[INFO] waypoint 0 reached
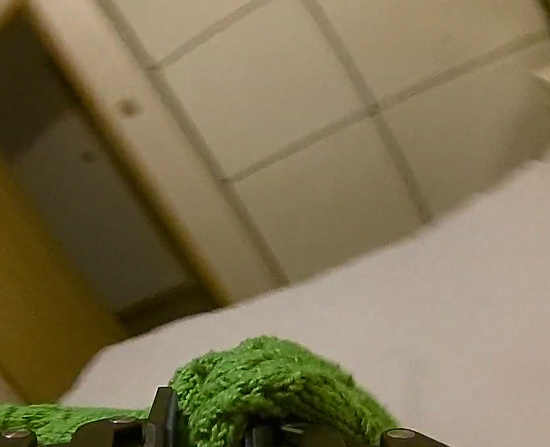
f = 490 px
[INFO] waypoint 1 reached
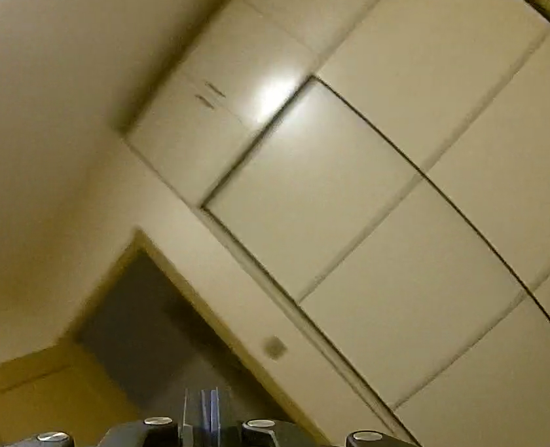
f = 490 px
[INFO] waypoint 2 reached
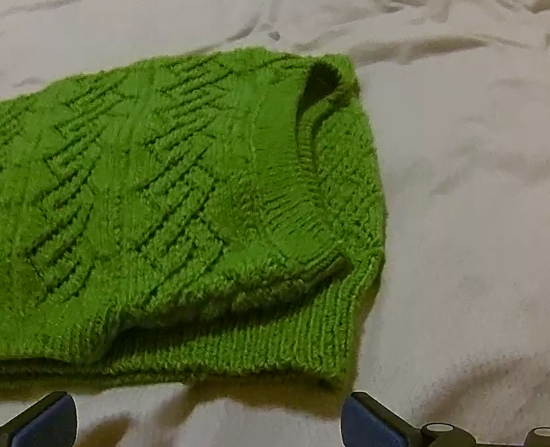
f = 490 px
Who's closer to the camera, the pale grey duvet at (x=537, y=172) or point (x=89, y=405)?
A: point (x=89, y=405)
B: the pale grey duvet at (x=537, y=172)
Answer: A
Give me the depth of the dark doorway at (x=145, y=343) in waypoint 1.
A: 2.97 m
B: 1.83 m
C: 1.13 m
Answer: A
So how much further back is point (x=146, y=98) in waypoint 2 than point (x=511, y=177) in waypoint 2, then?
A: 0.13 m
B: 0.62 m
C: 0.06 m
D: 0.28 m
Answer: C
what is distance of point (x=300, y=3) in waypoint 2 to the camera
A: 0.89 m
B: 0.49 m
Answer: B
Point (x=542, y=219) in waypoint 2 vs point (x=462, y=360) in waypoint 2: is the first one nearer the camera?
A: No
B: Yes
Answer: A
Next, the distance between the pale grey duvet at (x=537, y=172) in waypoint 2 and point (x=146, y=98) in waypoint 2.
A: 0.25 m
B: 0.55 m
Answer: A
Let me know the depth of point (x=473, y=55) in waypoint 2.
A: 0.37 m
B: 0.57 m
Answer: A
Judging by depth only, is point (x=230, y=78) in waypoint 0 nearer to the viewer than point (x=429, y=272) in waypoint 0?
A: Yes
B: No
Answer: B
